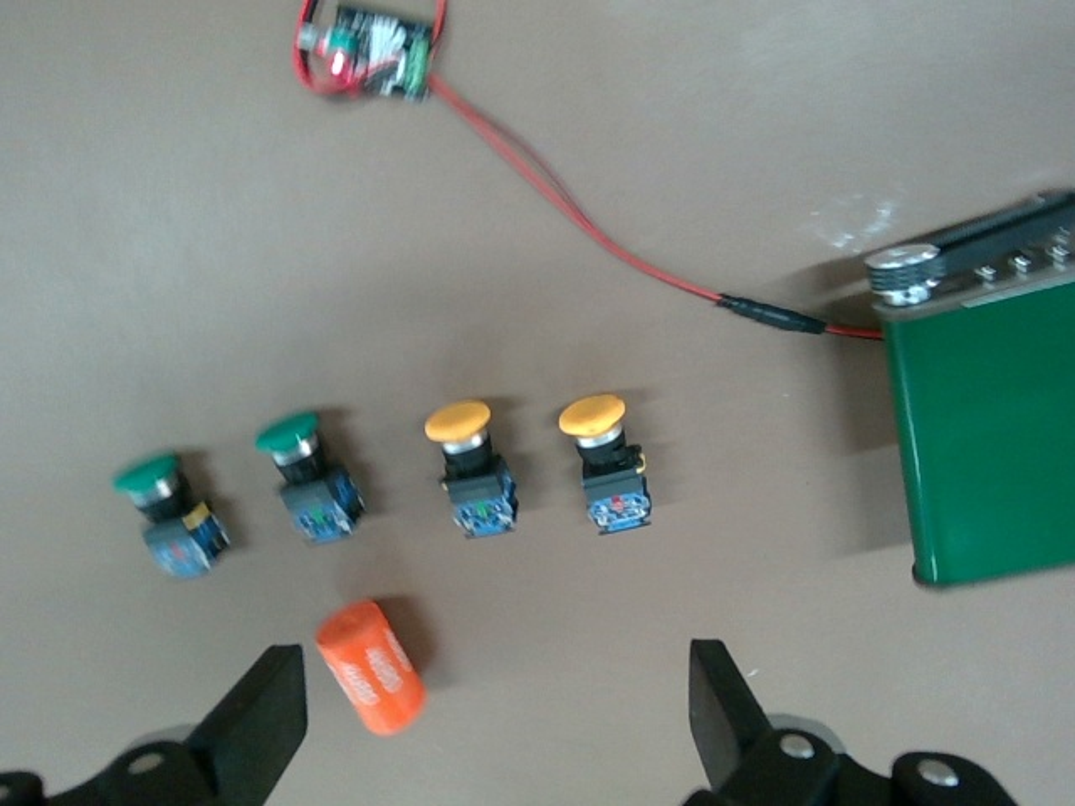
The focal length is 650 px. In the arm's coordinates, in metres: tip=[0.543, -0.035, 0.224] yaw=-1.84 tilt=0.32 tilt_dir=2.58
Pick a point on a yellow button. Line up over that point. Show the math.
Yellow button: at (461, 420)
Going straight down, the gripper lands at: (562, 359)
Offset right in the image ~ -0.056 m
Offset up in the image ~ -0.028 m
Image right, in the arm's axes = (cos(yaw), sin(yaw)) = (cos(-1.84), sin(-1.84)) = (-0.266, -0.964)
Image up, in the arm's axes = (-sin(yaw), cos(yaw)) = (0.964, -0.266)
Move = offset right * image right + offset up * image up = -0.056 * (-0.266, -0.964) + (-0.028) * (0.964, -0.266) = (-0.012, 0.061) m
Goal = tip + move = (0.543, -0.035) + (-0.012, 0.061) = (0.531, 0.026) m
Length of the move = sqrt((-0.012)**2 + 0.061**2) = 0.062 m
Lined up before the move (within 0.02 m)? 0.062 >= 0.02, so no
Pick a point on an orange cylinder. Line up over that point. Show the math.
Orange cylinder: at (360, 647)
Going straight down, the gripper lands at: (562, 359)
Offset right in the image ~ -0.132 m
Offset up in the image ~ -0.185 m
Image right, in the arm's axes = (cos(yaw), sin(yaw)) = (cos(-1.84), sin(-1.84)) = (-0.266, -0.964)
Image up, in the arm's axes = (-sin(yaw), cos(yaw)) = (0.964, -0.266)
Move = offset right * image right + offset up * image up = -0.132 * (-0.266, -0.964) + (-0.185) * (0.964, -0.266) = (-0.143, 0.176) m
Goal = tip + move = (0.543, -0.035) + (-0.143, 0.176) = (0.400, 0.141) m
Length of the move = sqrt((-0.143)**2 + 0.176**2) = 0.227 m
Lined up before the move (within 0.02 m)? 0.227 >= 0.02, so no
